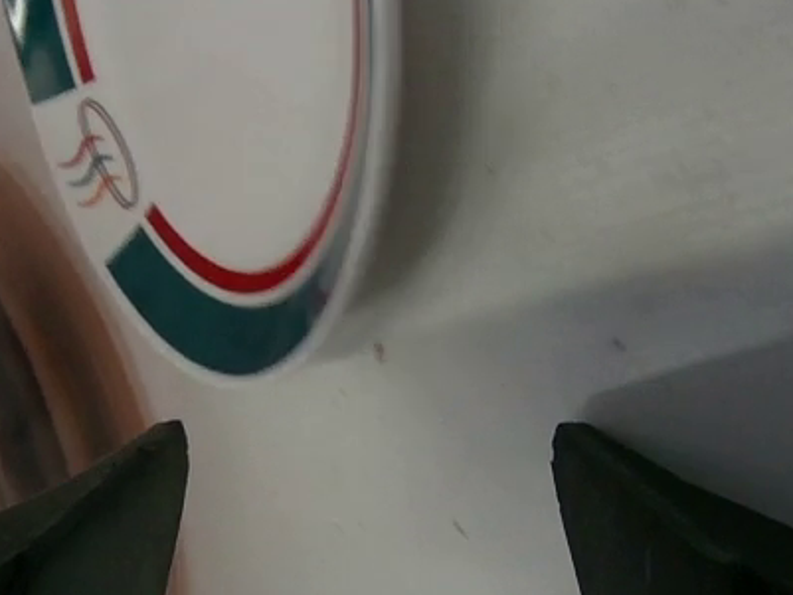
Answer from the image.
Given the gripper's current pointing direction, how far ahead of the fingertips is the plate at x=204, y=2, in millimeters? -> 114 millimeters forward.
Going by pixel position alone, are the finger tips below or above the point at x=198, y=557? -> In the image, the finger tips are above the point at x=198, y=557.
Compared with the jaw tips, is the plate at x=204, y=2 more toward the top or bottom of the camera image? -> The plate at x=204, y=2 is nearer the top of the camera image than the jaw tips.
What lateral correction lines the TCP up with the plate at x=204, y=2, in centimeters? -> 4.3 centimeters to the left, approximately.
